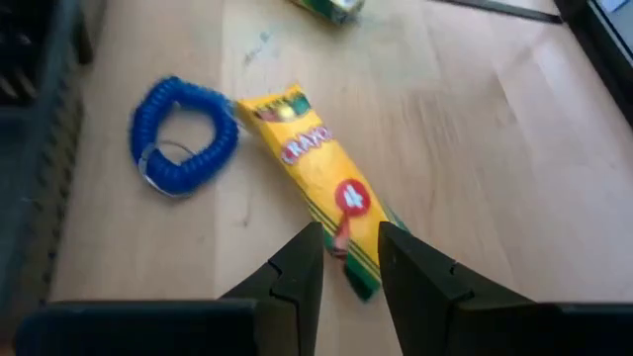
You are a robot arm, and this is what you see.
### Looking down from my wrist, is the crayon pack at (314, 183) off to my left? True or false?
True.

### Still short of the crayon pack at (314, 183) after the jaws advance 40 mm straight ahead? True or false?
False.

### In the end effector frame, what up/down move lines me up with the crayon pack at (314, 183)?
Up: 11 mm.

